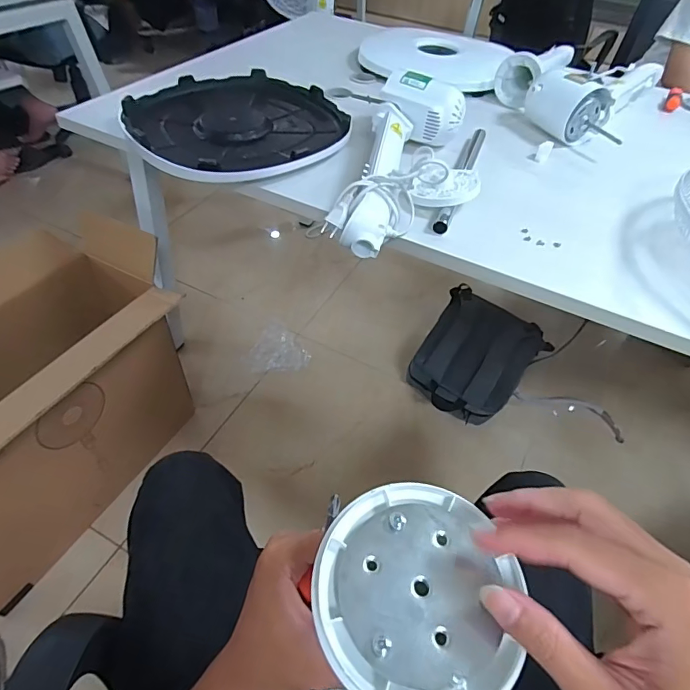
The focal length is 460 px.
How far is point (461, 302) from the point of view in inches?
59.62

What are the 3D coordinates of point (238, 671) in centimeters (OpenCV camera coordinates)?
(-6.3, 19.4, 27.2)

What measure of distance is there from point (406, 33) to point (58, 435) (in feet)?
4.395

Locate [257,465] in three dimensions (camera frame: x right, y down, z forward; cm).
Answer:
(-26.5, 36.2, 137.7)

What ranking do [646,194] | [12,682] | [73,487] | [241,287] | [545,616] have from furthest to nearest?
[241,287]
[73,487]
[646,194]
[12,682]
[545,616]

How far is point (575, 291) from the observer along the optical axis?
0.667m

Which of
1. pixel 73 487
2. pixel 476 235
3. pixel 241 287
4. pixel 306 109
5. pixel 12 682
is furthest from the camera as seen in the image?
pixel 241 287

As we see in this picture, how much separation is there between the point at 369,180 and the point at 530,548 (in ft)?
1.829

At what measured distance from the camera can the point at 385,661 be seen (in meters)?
0.208

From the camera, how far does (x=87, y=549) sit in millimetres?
1105

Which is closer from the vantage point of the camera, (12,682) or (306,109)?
(12,682)

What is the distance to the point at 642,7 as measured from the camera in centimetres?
177.4

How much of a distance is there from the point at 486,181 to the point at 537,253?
0.197m

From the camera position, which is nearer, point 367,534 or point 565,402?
point 367,534

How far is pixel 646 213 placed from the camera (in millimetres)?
783

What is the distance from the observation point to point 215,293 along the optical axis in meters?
1.788

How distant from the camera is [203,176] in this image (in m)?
0.802

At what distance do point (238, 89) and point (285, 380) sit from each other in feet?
2.732

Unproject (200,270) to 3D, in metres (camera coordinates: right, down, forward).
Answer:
(-0.580, -0.300, 1.831)

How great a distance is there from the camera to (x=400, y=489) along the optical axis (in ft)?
0.846

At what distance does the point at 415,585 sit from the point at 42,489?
104.4 centimetres

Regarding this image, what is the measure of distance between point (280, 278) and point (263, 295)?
4.35 inches

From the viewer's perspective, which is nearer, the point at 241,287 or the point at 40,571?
the point at 40,571
